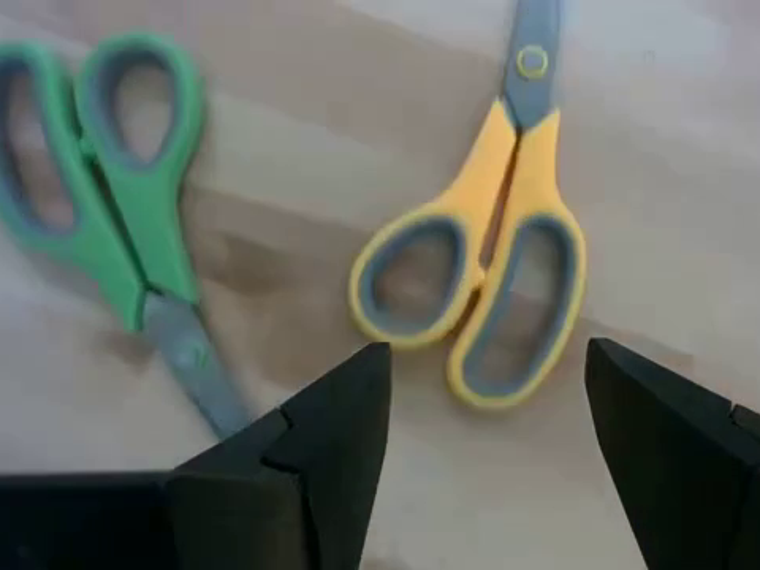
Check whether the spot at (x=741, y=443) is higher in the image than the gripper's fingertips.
No.
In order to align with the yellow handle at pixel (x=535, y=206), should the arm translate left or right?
Right.
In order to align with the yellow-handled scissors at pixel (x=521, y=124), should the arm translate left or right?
Right.
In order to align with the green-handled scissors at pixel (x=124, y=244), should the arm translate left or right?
Left.
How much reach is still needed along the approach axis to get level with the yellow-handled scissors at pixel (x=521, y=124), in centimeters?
Approx. 9.1 centimeters.
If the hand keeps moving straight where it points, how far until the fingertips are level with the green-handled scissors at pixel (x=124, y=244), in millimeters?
Approx. 64 millimeters.
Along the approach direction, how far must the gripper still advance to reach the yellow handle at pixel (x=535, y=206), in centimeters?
Something like 7.4 centimeters.
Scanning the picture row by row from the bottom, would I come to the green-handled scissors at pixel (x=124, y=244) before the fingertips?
No.
